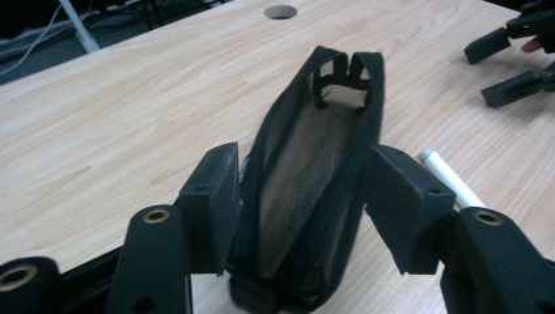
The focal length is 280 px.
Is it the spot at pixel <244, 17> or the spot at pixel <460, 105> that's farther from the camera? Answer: the spot at pixel <244, 17>
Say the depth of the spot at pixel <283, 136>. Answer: approx. 26.2 centimetres
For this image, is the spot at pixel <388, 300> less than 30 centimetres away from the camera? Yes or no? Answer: yes
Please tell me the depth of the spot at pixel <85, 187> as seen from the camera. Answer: approx. 23.8 centimetres
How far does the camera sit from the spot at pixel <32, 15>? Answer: approx. 157.0 centimetres
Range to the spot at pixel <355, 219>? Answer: approx. 15.3 centimetres
